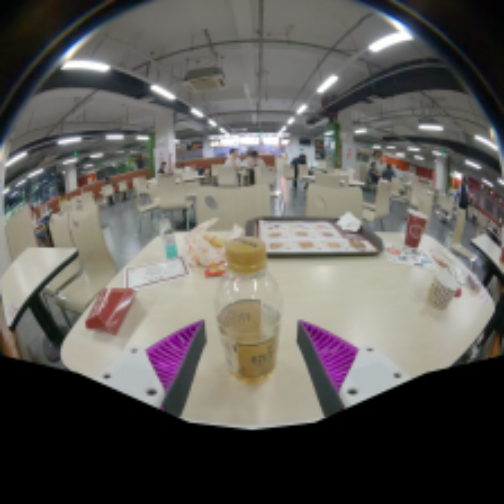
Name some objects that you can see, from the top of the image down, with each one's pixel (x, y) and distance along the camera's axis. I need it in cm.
beige chair: [226, 176], 367.0 cm
beige chair: [320, 178], 169.8 cm
beige chair: [122, 187], 518.6 cm
beige chair: [172, 194], 225.6 cm
beige chair: [320, 201], 86.3 cm
beige chair: [241, 205], 88.1 cm
beige chair: [381, 210], 174.1 cm
red paper cup: [417, 223], 48.7 cm
crumpled white napkin: [349, 223], 65.0 cm
small teal bottle: [167, 237], 47.3 cm
crumpled food wrapper: [203, 248], 45.5 cm
plastic bottle: [248, 298], 13.9 cm
red food box: [111, 307], 27.1 cm

